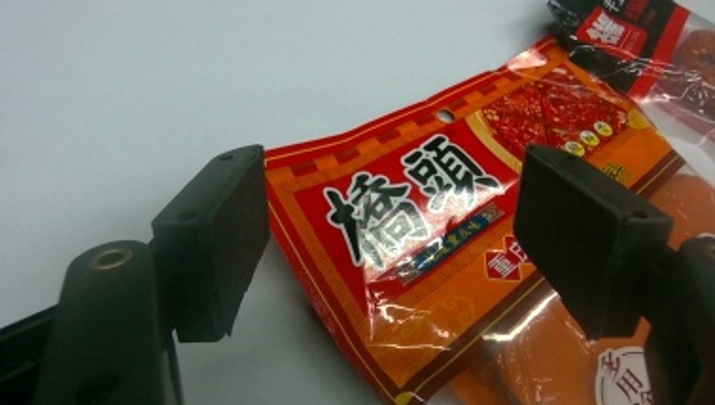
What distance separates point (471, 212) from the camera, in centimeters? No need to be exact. Approximately 14 centimeters.
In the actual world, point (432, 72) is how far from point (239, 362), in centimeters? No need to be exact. Approximately 15 centimeters.
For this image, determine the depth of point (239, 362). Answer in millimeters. Approximately 114 millimeters.
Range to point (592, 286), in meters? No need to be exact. Approximately 0.08 meters.
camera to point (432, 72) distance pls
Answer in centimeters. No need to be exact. Approximately 19 centimeters.
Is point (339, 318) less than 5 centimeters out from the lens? No.
